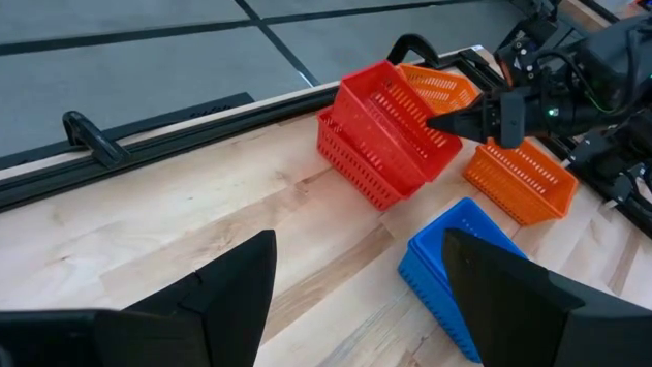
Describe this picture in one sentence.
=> A black robot arm reaches toward some colourful plastic baskets on a wooden tabletop, with dark gripper fingers at the bottom of the view.
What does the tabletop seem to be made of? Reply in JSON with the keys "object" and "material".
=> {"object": "tabletop", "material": "wood"}
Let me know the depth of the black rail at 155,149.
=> 0.367 m
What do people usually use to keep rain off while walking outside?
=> An umbrella
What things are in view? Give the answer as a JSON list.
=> ["red baskets", "orange baskets", "blue baskets", "wooden tabletop", "black robot arm", "black gripper fingers", "black rail", "grey floor"]
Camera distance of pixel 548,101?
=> 0.347 m
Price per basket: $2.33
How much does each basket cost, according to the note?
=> $2.33
